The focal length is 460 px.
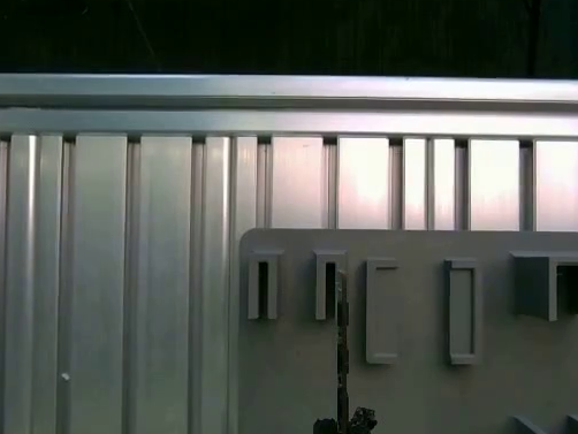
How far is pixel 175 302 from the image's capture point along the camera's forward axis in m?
0.271

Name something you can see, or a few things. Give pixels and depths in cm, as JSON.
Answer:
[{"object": "ribbed table", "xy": [116, 310], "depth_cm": 27.2}]

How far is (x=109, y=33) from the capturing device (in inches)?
43.88

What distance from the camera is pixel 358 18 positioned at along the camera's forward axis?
1098mm

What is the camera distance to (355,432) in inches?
5.60

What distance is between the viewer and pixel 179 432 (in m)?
0.264

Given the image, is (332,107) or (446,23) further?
(446,23)

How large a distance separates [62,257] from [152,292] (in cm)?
5.9

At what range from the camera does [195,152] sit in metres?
0.283

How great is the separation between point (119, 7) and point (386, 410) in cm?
114.9

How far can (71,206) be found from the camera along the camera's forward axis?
0.923ft

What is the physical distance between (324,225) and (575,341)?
16.2 cm

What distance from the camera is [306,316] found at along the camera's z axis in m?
0.261

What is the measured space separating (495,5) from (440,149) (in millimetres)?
1025

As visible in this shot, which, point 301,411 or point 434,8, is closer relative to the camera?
point 301,411

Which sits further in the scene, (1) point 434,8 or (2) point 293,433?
(1) point 434,8

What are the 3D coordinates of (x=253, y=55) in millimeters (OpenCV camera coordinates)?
(-81, -375, 1096)

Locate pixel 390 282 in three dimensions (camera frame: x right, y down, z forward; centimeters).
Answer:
(5.7, 3.7, 25.2)
